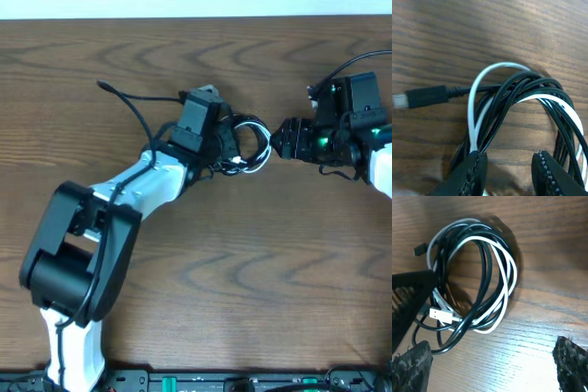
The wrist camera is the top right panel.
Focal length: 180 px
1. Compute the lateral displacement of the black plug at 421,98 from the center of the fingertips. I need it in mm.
Close to 55 millimeters left.
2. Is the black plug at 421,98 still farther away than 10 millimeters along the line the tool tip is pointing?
yep
